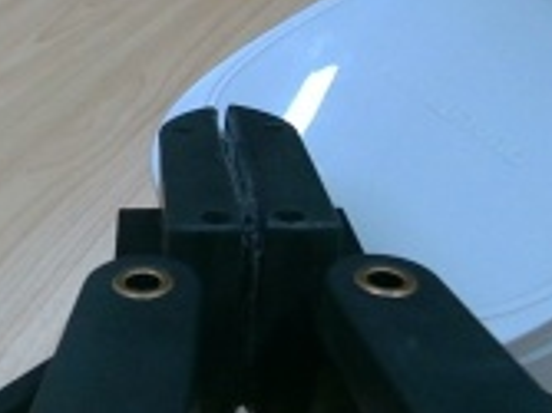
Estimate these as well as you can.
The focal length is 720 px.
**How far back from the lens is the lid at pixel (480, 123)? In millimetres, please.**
117

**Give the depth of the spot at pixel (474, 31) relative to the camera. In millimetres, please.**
128

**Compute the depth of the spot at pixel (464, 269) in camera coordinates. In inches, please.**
4.1

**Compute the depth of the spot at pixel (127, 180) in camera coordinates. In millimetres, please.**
279

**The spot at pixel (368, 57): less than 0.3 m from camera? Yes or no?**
yes

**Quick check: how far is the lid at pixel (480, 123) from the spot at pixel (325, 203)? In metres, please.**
0.042

